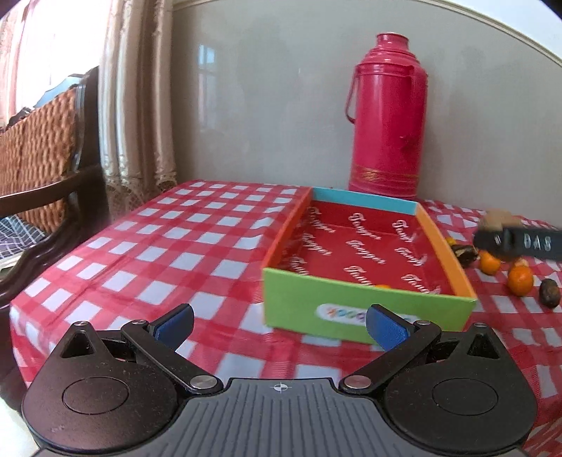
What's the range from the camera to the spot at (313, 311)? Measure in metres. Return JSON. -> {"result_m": 0.188}
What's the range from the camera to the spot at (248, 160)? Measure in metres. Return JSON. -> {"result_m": 0.647}
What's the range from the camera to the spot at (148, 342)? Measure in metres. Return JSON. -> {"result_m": 0.077}
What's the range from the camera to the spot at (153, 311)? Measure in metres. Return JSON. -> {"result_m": 0.217}
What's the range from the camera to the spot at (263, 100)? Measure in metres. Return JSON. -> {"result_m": 0.573}
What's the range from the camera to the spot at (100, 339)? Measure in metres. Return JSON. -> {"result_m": 0.071}
